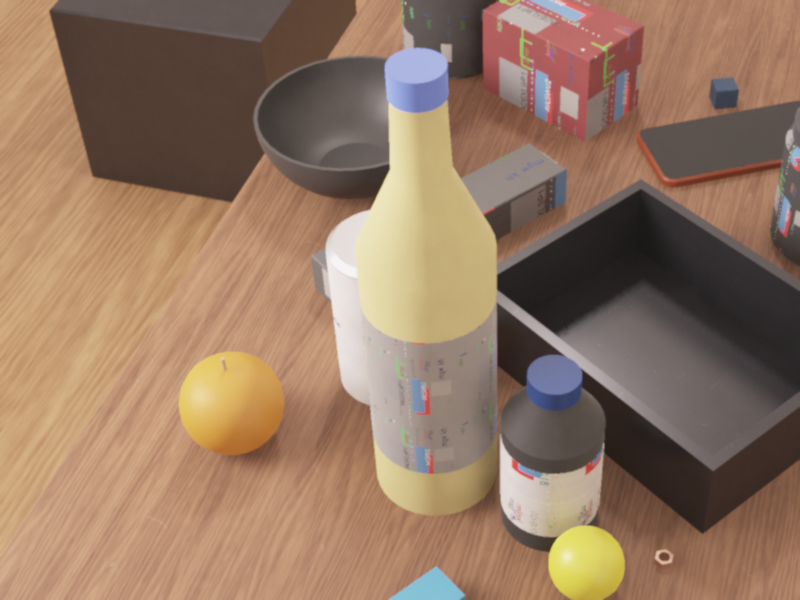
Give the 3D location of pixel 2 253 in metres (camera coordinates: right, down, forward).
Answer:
(-0.725, -0.085, 2.481)

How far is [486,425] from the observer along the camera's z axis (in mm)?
798

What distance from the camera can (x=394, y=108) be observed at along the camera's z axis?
0.66 metres

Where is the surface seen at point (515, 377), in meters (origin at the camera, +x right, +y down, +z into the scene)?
(0.077, 0.052, 0.908)

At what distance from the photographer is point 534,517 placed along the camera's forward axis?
78.8cm

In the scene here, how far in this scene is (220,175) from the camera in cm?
251.0

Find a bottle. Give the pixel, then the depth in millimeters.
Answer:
[550, 454], 749 millimeters

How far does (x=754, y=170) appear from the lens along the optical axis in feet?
3.45

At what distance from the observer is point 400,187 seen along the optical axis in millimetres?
688

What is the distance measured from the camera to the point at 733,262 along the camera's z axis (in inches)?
35.93

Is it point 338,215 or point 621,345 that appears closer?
point 621,345

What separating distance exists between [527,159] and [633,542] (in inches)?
13.21

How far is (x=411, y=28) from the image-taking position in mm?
1147

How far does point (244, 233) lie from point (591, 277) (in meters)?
0.27

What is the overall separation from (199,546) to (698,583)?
29.7cm

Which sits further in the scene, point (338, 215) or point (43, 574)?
point (338, 215)

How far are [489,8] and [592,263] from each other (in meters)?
0.26

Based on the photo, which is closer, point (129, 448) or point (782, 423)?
point (782, 423)
